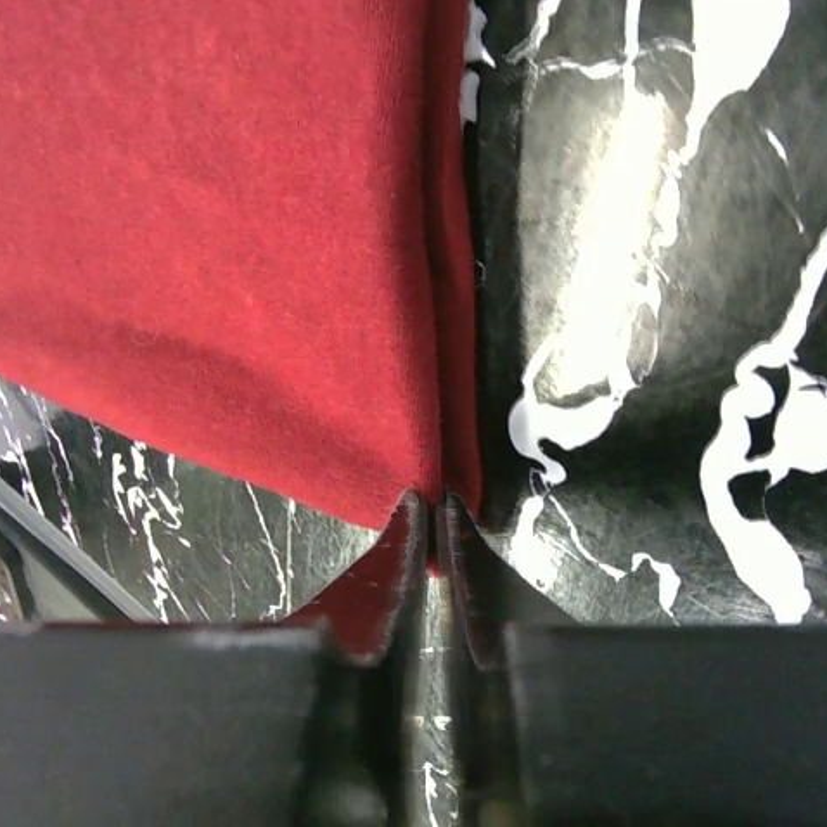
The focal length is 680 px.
1. Distance, please: fingertips to the red cloth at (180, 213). Report lengths in cm.
9
